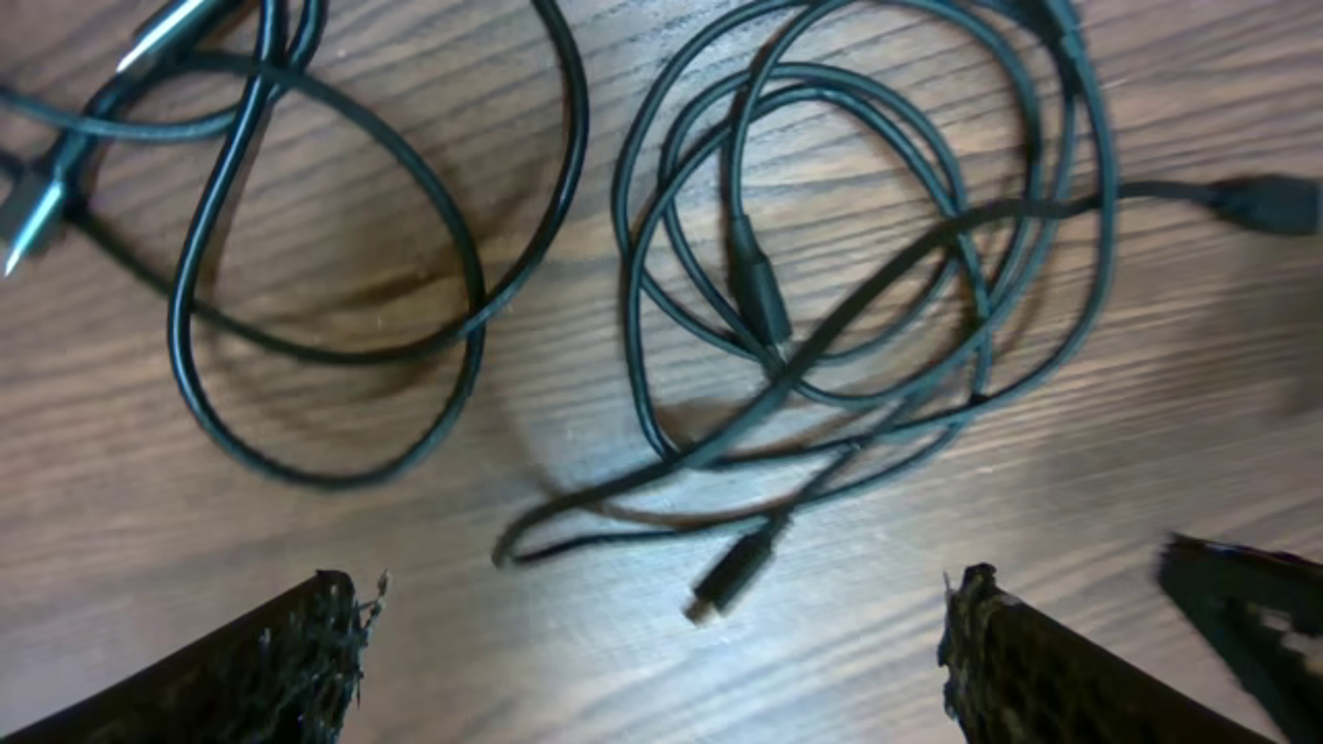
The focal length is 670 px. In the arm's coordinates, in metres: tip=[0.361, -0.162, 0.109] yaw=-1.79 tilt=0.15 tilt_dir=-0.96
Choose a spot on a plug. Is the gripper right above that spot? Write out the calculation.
Plug: at (1270, 205)
Where the gripper would land: (623, 357)
Offset right in the picture ≈ 0.198 m
Offset up in the picture ≈ 0.044 m
Picture right, in the arm's axes = (cos(yaw), sin(yaw)) = (cos(-1.79), sin(-1.79)) = (-0.217, -0.976)
Picture up, in the arm's axes = (-sin(yaw), cos(yaw)) = (0.976, -0.217)
Move = offset right · picture right + offset up · picture up = 0.198 · (-0.217, -0.976) + 0.044 · (0.976, -0.217) = (0.000, -0.203) m
New position = tip + move = (0.361, -0.162) + (0.000, -0.203) = (0.361, -0.365) m
Length of the move = √(0.000² + (-0.203)²) = 0.203 m
Lined up (within 0.02 m)? 0.203 ≥ 0.02, so no
